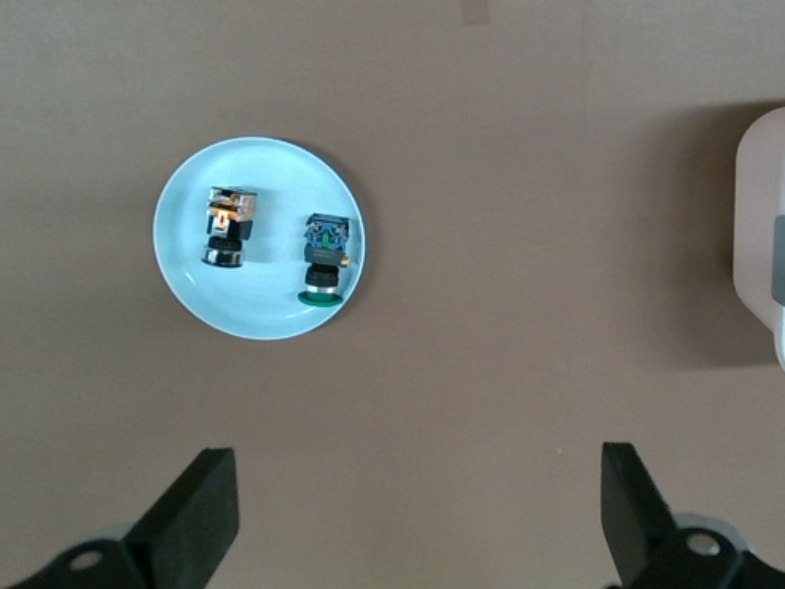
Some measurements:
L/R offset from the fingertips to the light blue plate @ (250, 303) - 186 mm left
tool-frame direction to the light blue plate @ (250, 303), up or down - down
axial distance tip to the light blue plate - 403 mm
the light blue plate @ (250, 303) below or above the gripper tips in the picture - above
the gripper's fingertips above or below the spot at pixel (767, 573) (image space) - above
